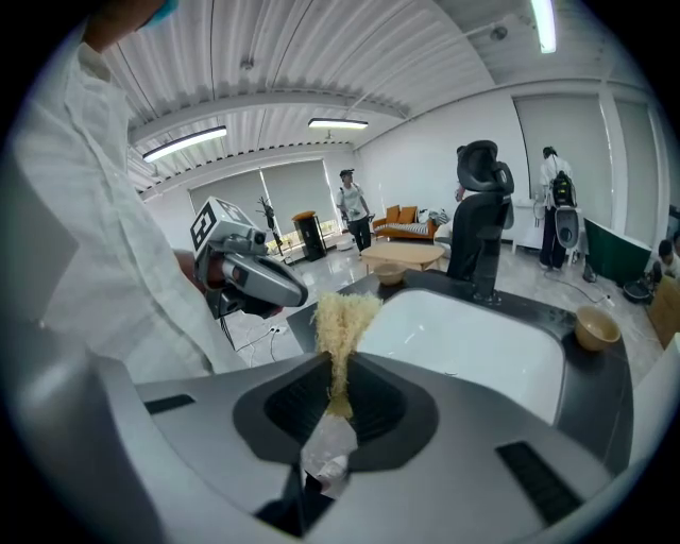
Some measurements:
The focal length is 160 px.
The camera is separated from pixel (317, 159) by three hundred sixty-two centimetres.
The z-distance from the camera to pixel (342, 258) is three hundred fifty-two centimetres.
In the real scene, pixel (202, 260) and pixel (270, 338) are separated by one hundred eighty-six centimetres, point to point.
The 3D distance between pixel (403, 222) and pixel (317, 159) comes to two hundred seventy-four centimetres.
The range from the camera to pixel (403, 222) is three hundred sixty-nine centimetres.
